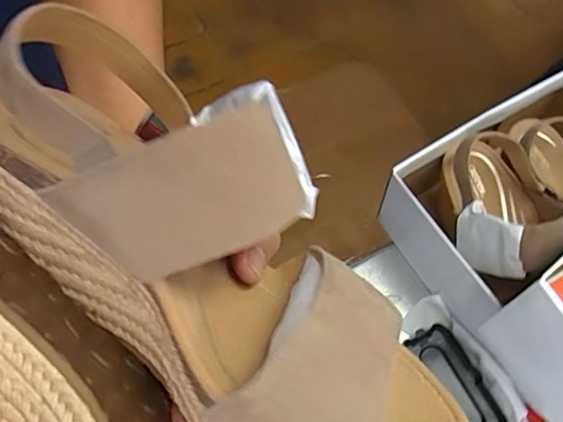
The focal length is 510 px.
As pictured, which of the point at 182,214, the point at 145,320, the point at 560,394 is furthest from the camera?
the point at 560,394

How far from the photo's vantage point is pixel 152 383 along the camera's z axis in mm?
222

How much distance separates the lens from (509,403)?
0.43m

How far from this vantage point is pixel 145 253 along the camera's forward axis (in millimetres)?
169

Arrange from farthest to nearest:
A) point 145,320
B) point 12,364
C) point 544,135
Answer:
point 544,135
point 145,320
point 12,364

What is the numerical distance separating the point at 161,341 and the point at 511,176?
0.38 metres

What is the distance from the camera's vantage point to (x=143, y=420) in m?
0.20

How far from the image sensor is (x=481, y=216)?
16.60 inches

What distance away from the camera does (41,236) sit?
0.21 meters

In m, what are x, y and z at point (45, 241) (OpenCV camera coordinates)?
(-0.093, 0.012, 0.212)

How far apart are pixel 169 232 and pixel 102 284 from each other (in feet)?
0.22

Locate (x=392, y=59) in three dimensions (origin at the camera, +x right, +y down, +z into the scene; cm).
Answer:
(39.7, -53.4, 176.7)

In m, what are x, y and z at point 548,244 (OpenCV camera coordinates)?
(0.216, 0.026, 0.396)

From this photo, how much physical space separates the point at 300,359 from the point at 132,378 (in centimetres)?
8.5

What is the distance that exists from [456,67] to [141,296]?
1657 mm

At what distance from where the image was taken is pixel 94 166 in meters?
0.17

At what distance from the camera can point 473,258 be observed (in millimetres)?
435

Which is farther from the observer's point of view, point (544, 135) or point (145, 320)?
point (544, 135)

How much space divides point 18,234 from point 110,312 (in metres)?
0.05

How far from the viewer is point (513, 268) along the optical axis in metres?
0.41

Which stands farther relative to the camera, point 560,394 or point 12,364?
point 560,394

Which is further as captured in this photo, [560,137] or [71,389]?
[560,137]
